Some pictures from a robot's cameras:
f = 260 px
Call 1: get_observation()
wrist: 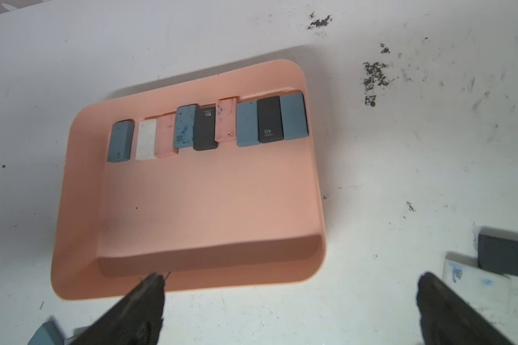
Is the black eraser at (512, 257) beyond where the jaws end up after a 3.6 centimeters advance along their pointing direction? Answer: yep
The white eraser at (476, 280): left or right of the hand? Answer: right
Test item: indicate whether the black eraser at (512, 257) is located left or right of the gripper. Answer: right
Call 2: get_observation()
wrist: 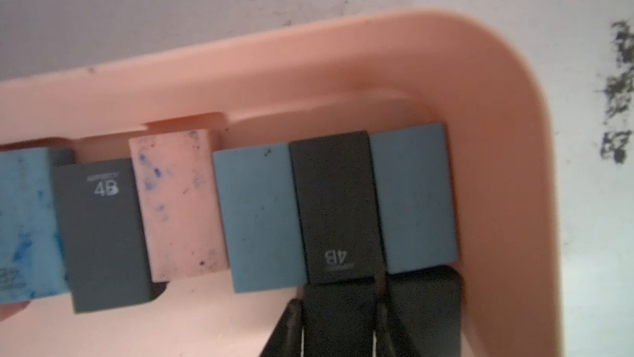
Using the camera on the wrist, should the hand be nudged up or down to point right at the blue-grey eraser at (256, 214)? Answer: up
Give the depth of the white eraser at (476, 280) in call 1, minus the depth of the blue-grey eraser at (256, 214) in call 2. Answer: 11.7 centimeters
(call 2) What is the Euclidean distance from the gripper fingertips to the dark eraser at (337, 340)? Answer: 0.9 centimeters
